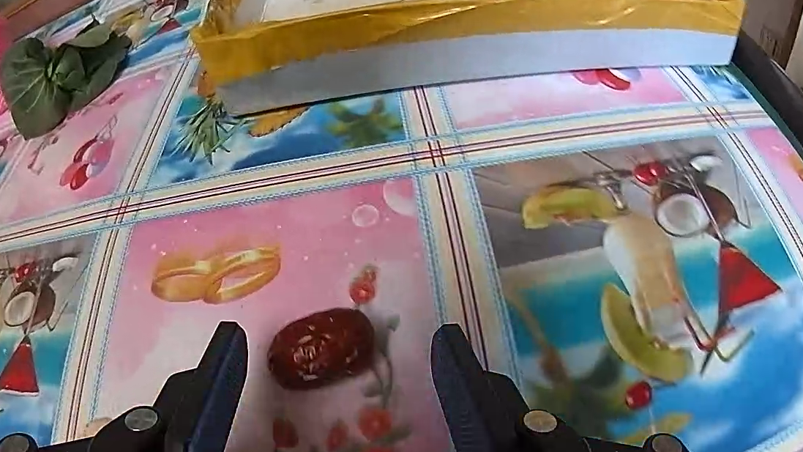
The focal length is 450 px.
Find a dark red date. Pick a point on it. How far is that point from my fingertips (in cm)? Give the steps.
Where the fingertips would meet: pixel (340, 339), depth ~ 12.9 cm
Dark red date: pixel (320, 357), depth ~ 12.3 cm
Forward = object depth - fingertip depth = 12.3 - 12.9 = -0.6 cm
Right of the fingertips ~ -0.6 cm
Down from the fingertips ~ 0.4 cm
Distance = sqrt(forward**2 + right**2 + down**2) = sqrt((-0.6)**2 + (-0.6)**2 + 0.4**2) = 0.9 cm
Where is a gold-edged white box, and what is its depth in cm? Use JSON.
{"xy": [461, 33], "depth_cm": 17.5}
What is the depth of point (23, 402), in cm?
14.3
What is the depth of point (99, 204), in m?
0.207
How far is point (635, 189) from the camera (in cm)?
14.3
